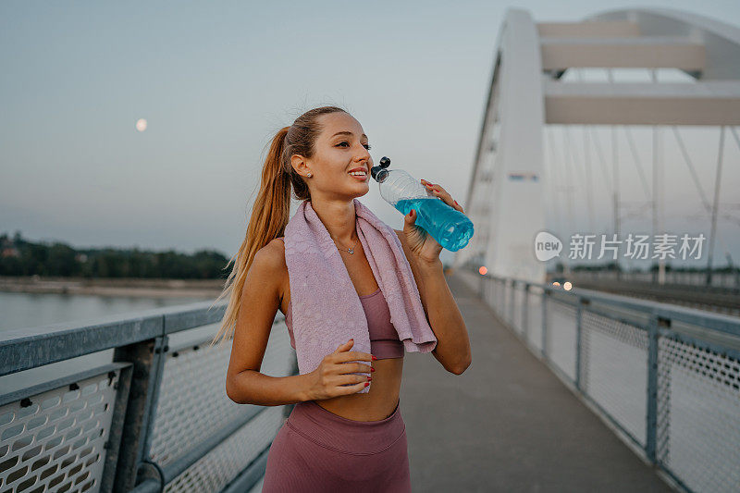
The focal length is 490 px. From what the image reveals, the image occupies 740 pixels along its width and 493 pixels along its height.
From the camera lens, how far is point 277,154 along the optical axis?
1.47 metres

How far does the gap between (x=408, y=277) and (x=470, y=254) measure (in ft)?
162

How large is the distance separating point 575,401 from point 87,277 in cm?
748

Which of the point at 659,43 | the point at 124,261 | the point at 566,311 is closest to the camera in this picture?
the point at 566,311

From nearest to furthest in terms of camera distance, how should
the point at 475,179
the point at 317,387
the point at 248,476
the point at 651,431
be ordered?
the point at 317,387 → the point at 248,476 → the point at 651,431 → the point at 475,179

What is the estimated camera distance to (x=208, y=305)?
206 centimetres

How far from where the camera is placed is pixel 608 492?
2.67 metres

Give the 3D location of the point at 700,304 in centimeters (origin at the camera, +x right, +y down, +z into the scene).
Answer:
(1101, 194, 1645)

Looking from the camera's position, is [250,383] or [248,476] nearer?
[250,383]

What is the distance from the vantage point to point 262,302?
3.86ft

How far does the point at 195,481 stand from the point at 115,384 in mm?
782

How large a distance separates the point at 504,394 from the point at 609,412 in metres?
0.94

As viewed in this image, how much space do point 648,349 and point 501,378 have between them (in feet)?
7.16

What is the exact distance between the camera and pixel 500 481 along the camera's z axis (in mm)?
2807

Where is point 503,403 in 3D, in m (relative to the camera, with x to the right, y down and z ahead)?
(1.16, 1.36, 4.28)

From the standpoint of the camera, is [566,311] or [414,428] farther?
[566,311]

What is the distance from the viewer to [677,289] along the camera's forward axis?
25.9m

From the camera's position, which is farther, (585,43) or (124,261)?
(585,43)

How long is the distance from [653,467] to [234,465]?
2453 mm

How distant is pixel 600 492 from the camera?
2674mm

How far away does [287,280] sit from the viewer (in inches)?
48.1

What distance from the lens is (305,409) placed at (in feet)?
3.96

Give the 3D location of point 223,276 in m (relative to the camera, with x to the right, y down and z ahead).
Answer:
(-0.53, 0.11, 1.79)
